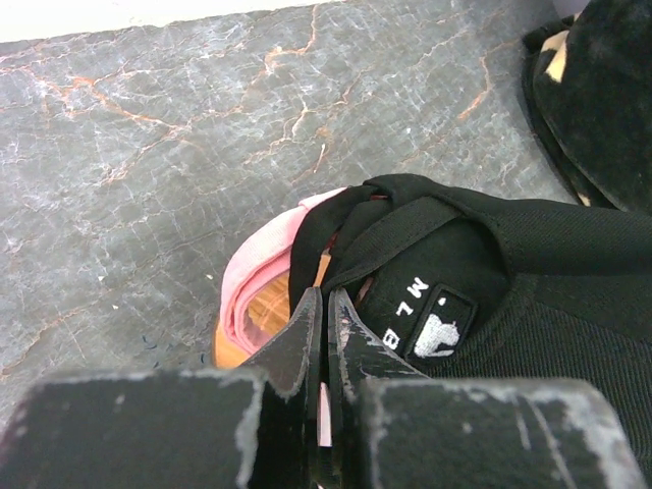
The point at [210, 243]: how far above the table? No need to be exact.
0 centimeters.

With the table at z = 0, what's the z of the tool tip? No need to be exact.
21 centimeters.

